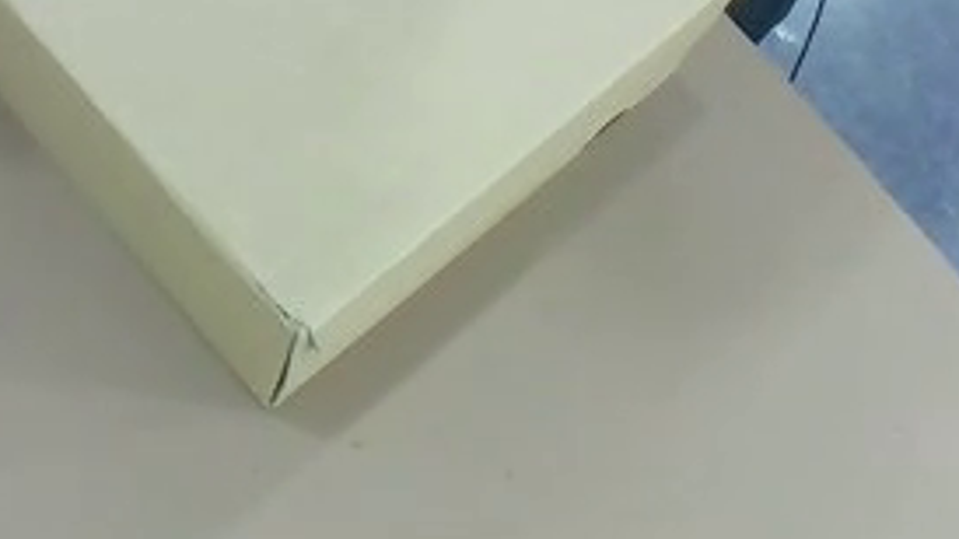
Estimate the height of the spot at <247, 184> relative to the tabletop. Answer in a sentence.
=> Its height is 4.8 inches.
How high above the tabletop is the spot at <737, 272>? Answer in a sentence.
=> It's 0.0 inches up.
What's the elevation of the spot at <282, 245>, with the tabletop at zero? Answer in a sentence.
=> Its height is 4.8 inches.
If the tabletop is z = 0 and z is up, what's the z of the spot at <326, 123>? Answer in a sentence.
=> Its height is 4.8 inches.
